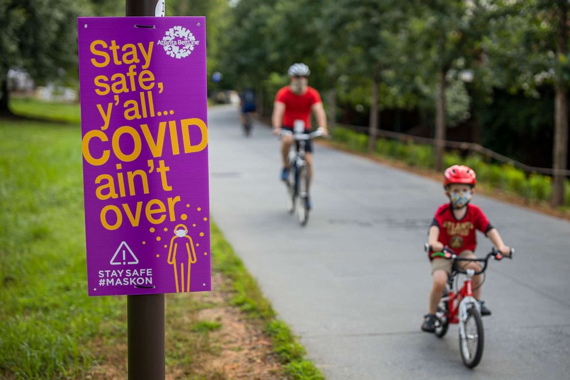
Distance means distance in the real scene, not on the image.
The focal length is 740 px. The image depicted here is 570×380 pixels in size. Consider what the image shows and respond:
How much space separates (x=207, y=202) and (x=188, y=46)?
68 centimetres

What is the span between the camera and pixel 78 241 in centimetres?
809

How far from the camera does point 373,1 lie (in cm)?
1880

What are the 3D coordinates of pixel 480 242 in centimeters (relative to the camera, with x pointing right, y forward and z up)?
(222, 845, -59)

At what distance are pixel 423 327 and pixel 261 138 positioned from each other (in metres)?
22.1

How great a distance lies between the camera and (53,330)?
5.02 m

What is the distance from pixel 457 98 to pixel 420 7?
7480 millimetres

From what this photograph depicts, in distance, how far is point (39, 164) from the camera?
15.1 m

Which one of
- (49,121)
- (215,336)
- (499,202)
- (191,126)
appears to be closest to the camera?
(191,126)

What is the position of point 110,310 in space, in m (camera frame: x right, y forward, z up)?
(-1.30, 5.54, -0.90)

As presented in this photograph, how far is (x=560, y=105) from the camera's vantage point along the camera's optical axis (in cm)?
1166

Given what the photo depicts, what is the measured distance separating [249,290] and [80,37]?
3.46m

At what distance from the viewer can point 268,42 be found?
32625 mm

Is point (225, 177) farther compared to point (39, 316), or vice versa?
point (225, 177)

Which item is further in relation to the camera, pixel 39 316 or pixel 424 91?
pixel 424 91

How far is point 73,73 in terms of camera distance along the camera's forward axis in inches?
1278

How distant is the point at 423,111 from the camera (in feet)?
84.1

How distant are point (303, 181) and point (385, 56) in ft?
32.0

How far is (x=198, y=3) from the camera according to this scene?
200 ft

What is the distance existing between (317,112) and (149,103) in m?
6.78

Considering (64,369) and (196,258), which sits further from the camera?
(64,369)

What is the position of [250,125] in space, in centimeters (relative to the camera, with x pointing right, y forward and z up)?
(-128, 2728, 238)

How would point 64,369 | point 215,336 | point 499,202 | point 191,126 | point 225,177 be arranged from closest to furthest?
point 191,126
point 64,369
point 215,336
point 499,202
point 225,177
